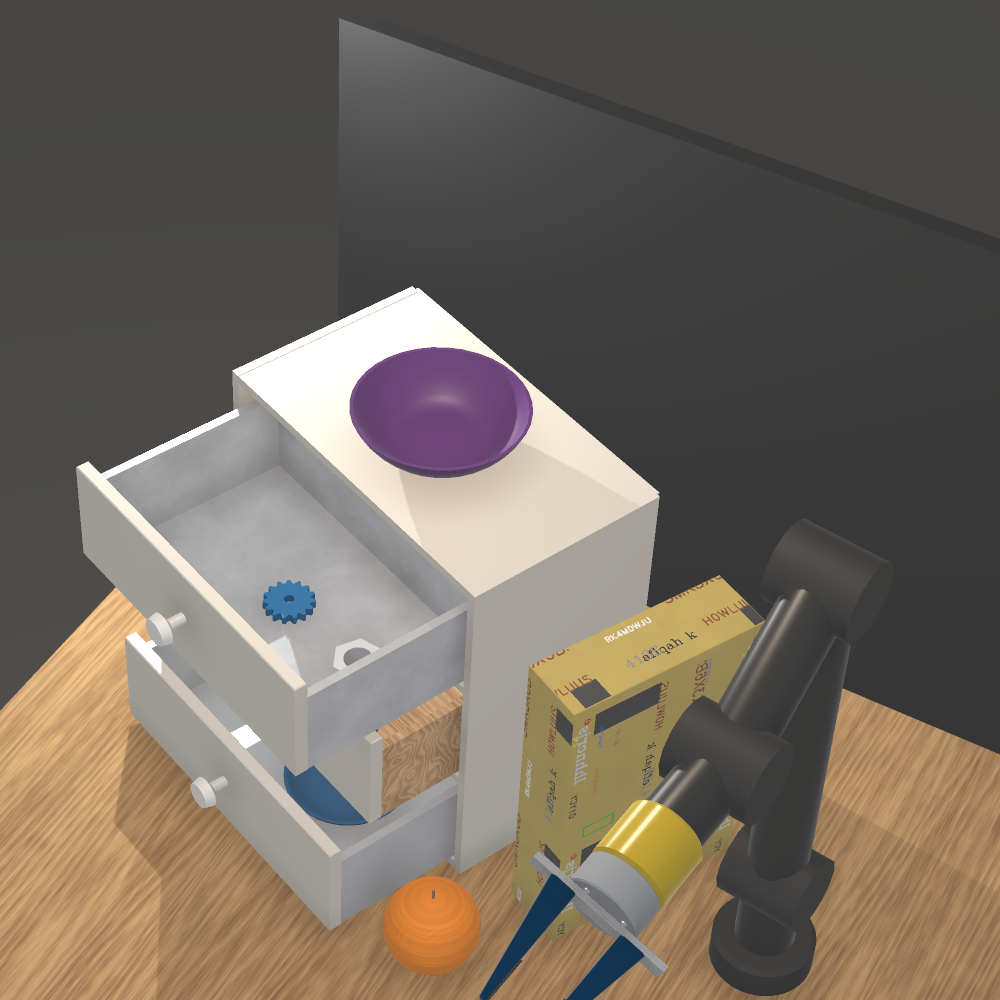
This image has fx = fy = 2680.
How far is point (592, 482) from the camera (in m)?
2.200
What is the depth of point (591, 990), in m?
1.827
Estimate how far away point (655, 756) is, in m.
2.203
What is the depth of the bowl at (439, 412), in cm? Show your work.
True span: about 15.0 cm
Edge pixels: (349, 412), (532, 412)
Span in the image = 532 - 349 = 183 px
Distance from the camera = focal length * true span / span in the image = 2680 * 15.0 / 183 = 219.7 cm
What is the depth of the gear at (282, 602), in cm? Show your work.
True span: about 4.4 cm
Edge pixels: (262, 602), (315, 602)
Span in the image = 315 - 262 = 53 px
Distance from the camera = focal length * true span / span in the image = 2680 * 4.4 / 53 = 222.5 cm
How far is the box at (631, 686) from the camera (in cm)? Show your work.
True span: about 25.5 cm
Edge pixels: (518, 804), (729, 585)
Span in the image = sqrt((729 - 518)^2 + (804 - 585)^2) = 304 px
Distance from the camera = focal length * true span / span in the image = 2680 * 25.5 / 304 = 224.8 cm
